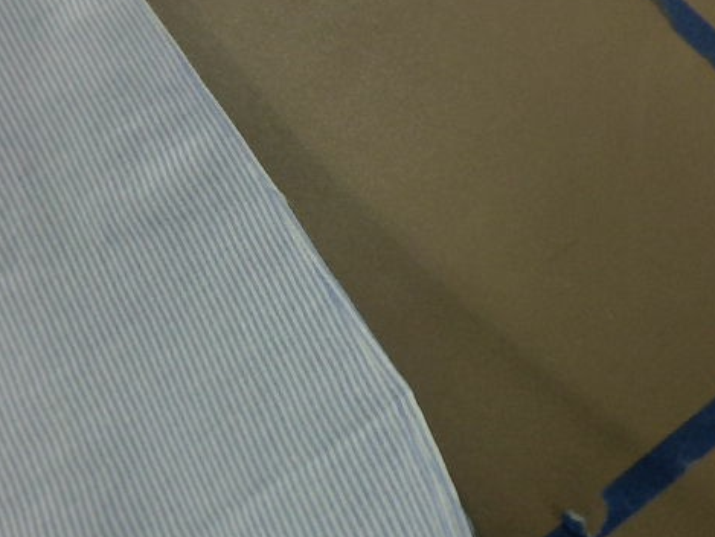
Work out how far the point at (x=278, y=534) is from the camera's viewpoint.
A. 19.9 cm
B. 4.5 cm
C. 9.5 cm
A
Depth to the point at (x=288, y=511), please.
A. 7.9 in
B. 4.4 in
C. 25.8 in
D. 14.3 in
A
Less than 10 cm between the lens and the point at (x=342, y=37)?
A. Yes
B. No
B
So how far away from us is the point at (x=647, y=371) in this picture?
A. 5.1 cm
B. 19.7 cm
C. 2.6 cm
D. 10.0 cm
B
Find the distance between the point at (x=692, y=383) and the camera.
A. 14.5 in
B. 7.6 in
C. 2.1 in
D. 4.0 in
B
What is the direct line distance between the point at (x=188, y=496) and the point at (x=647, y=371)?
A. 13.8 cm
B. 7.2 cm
A
